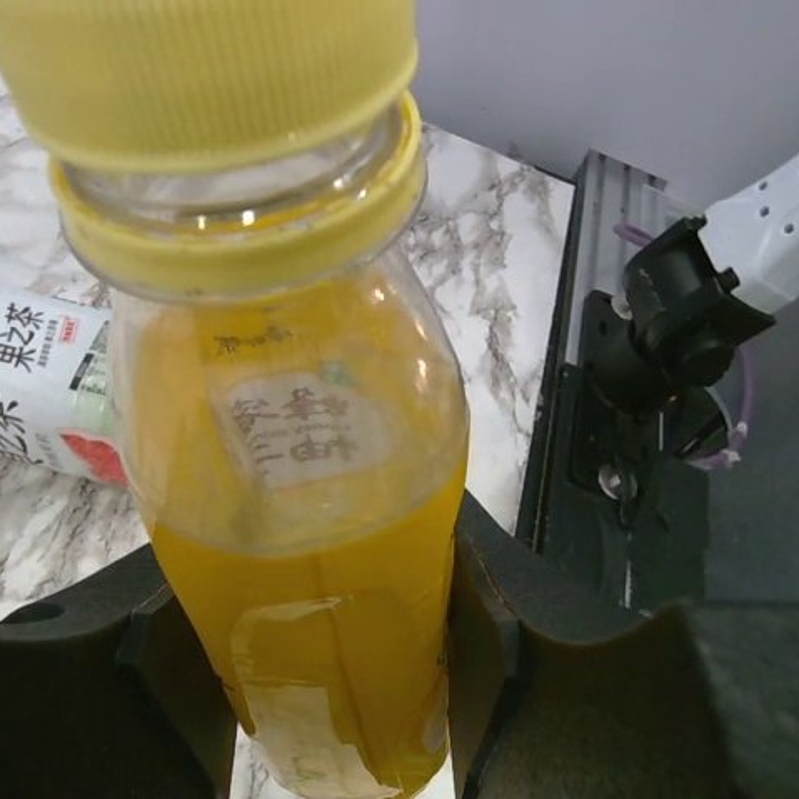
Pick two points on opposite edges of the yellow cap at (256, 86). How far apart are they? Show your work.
Real size: about 3.1 cm
Opposite edges: (10, 86), (404, 86)
Size in the image = 404 - 10 = 394 px
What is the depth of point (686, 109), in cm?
63.2
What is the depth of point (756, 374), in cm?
58.4
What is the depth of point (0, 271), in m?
0.44
